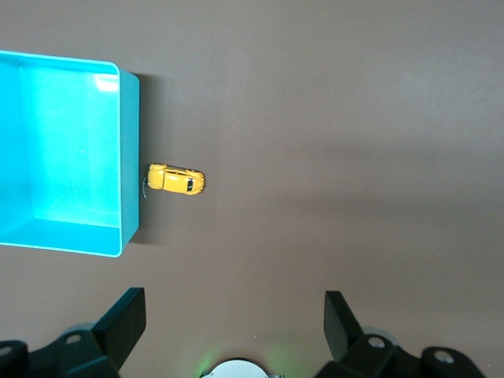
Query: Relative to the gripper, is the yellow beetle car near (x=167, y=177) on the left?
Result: Yes
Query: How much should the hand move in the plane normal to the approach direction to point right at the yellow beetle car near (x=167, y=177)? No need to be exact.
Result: 15 cm to the left and 5 cm up
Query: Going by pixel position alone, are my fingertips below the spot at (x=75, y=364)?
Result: No
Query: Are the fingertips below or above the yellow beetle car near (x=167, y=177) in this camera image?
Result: Below
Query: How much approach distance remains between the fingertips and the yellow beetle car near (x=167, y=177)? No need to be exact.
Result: 41 cm
